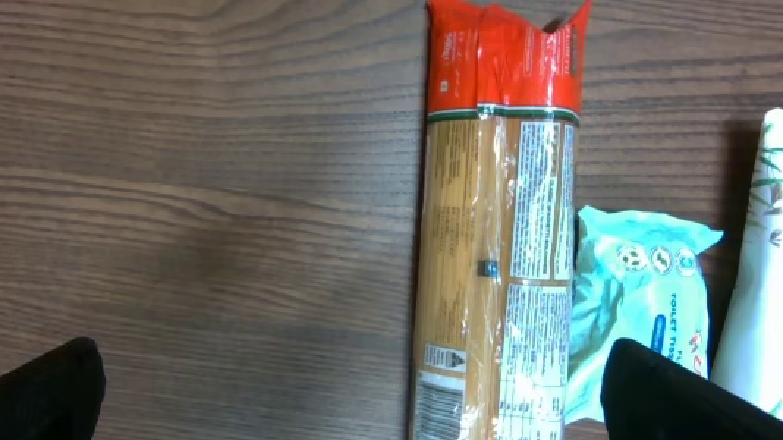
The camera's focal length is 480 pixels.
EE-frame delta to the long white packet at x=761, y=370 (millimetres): right 204, then down 104, then forward 100
